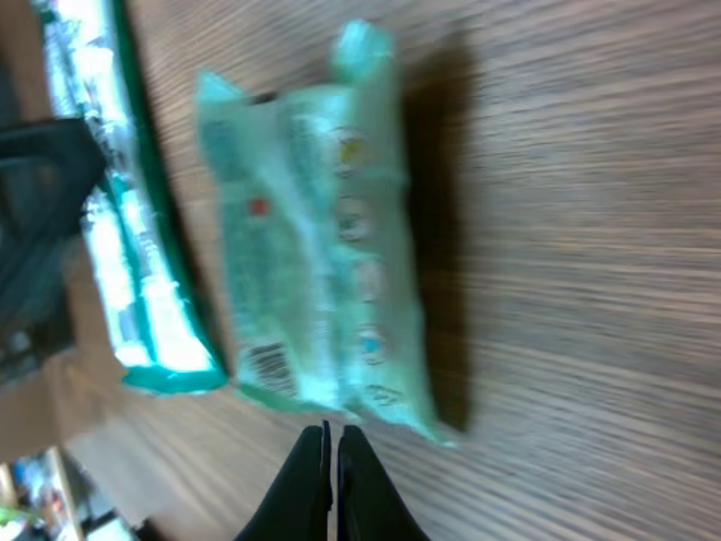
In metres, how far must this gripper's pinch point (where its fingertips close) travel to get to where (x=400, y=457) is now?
0.10

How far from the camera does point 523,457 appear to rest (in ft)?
0.48

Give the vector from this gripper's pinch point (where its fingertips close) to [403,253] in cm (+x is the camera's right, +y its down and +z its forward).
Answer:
(1.7, -3.9, 4.1)

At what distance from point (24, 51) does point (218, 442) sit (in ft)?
1.21

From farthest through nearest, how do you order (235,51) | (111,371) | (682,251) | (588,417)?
(111,371)
(235,51)
(588,417)
(682,251)

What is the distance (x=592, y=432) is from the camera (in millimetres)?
128

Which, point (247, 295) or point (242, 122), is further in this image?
point (247, 295)

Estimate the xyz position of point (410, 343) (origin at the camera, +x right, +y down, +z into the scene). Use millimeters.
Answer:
(14, 21, 139)

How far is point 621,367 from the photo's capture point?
119 millimetres

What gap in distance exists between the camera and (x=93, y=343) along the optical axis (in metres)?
0.46

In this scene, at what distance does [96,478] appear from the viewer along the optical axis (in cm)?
63.3

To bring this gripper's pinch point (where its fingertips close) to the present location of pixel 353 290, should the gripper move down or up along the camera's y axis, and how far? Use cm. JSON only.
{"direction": "up", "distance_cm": 2.9}

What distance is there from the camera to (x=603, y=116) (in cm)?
10.8

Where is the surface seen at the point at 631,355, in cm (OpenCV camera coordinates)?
(6.3, 2.0, 11.7)

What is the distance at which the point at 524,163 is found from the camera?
0.403 feet

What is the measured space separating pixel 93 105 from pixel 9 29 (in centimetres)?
24.0

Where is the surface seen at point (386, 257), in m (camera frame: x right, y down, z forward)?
(0.007, -0.003, 0.132)

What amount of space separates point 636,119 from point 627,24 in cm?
1.9

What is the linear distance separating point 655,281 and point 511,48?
0.06 meters

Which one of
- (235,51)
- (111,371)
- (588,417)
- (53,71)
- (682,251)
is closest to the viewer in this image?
(682,251)

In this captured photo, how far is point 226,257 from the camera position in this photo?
16.5cm

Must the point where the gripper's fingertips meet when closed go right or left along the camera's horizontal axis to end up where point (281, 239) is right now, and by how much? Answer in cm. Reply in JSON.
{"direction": "left", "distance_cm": 1.9}

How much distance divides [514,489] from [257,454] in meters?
0.16

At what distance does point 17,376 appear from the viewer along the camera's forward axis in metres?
0.49

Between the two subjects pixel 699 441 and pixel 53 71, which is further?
pixel 53 71

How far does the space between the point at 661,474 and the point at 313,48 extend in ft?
0.52
